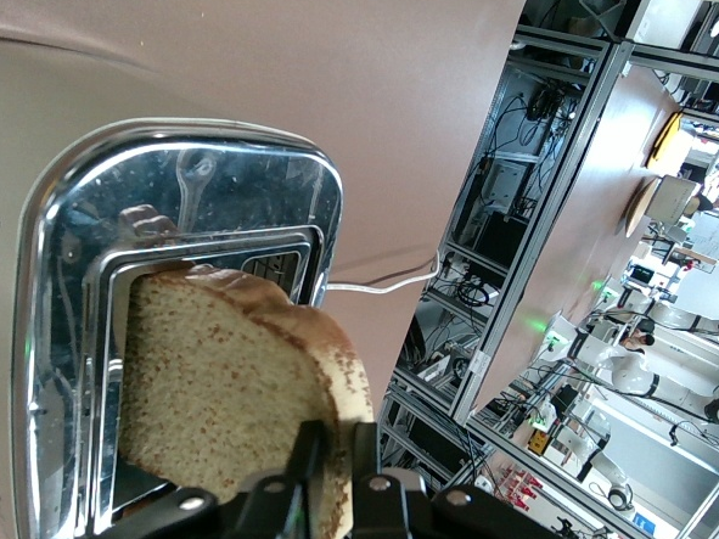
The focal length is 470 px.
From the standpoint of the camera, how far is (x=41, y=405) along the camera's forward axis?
6.76 inches

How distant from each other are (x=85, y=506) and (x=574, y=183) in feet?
4.104

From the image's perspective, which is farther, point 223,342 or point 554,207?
point 554,207

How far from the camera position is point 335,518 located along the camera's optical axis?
0.147m

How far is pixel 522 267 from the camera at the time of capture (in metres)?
1.299

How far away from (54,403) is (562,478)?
1504 mm

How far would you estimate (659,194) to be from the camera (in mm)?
2327

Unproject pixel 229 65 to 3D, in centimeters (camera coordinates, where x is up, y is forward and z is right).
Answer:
(15.7, 36.4, -10.0)

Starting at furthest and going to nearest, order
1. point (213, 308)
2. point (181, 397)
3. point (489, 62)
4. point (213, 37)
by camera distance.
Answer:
1. point (489, 62)
2. point (213, 37)
3. point (181, 397)
4. point (213, 308)

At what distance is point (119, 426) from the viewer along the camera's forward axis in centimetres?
21.0

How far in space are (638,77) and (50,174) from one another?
145.5 centimetres

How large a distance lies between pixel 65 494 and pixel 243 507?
5.34 inches

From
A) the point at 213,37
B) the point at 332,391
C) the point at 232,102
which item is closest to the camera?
the point at 332,391

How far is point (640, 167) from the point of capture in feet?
5.980

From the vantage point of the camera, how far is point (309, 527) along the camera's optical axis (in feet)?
0.418

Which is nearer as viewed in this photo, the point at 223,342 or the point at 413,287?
the point at 223,342

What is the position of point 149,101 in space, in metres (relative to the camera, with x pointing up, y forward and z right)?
(0.068, 0.193, -0.086)

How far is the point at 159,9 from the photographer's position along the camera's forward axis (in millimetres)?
311

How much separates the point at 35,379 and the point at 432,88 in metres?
0.530

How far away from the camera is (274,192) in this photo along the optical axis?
20.9 cm

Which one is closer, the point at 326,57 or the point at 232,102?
the point at 232,102

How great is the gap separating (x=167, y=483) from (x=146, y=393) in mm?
78

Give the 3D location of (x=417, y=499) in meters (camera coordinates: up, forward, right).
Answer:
(-0.057, 0.116, 0.015)
